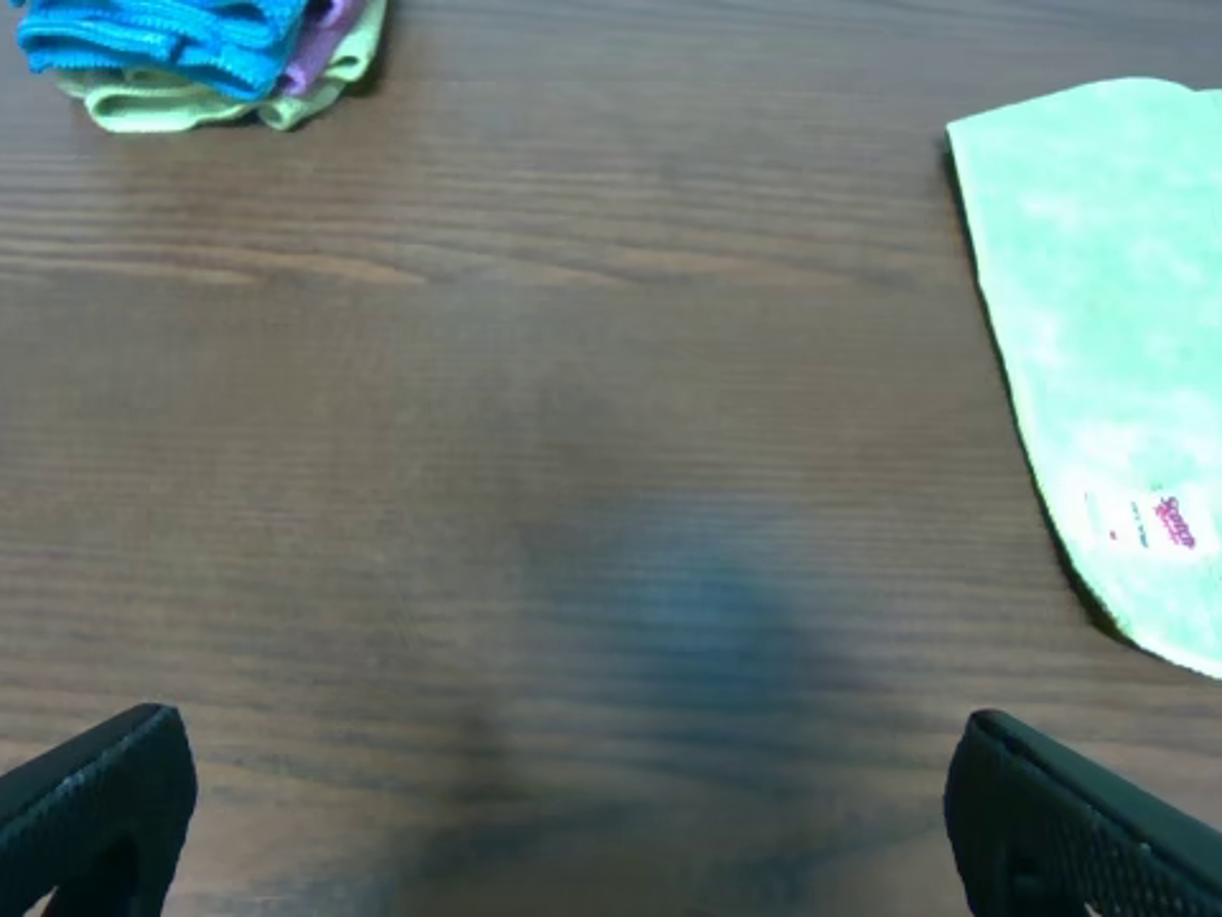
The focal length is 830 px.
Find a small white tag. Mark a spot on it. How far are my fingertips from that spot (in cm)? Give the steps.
Where the fingertips would meet: at (553, 752), depth ≈ 9.5 cm
Small white tag: at (1144, 523), depth ≈ 24.5 cm
Forward = object depth - fingertip depth = 24.5 - 9.5 = 15.0 cm
Right of the fingertips ≈ 17.5 cm
Down from the fingertips ≈ -1.5 cm
Distance = √(forward² + right² + down²) = √(15.0² + 17.5² + (-1.5)²) = 23.1 cm
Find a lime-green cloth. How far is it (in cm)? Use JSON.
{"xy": [1172, 202], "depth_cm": 34.0}
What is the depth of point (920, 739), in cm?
20.7
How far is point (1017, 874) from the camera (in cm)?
8.2
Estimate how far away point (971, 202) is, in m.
0.33
